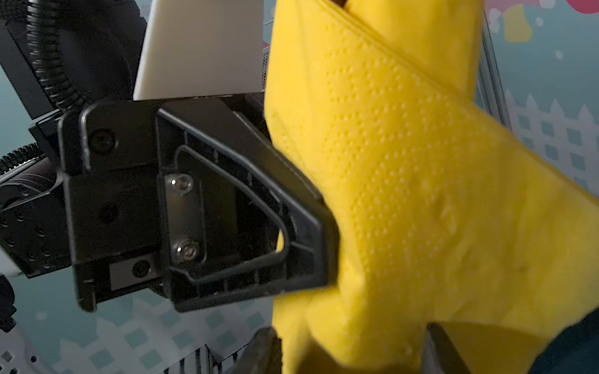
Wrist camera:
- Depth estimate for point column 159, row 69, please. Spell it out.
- Six inches
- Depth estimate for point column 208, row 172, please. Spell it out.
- Five inches
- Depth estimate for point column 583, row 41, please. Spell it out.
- Twenty-three inches
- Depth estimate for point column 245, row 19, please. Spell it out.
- Six inches
